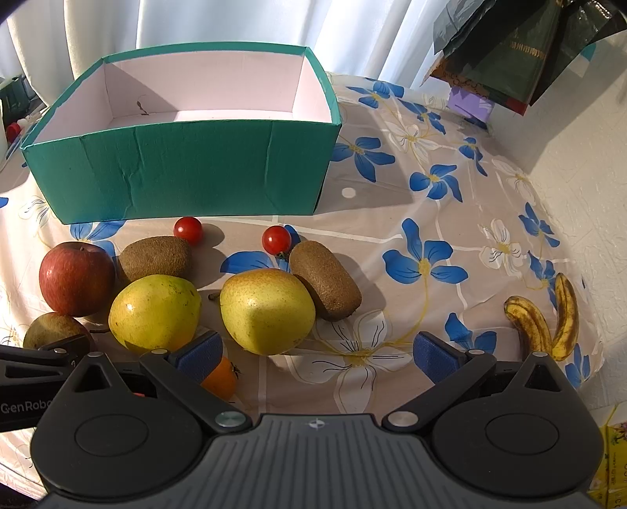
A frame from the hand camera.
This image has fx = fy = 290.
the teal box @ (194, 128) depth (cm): 18
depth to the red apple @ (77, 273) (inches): 6
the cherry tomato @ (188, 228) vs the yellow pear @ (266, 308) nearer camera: yellow pear
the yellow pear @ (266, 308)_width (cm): 6
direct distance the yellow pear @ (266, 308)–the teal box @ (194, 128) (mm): 135
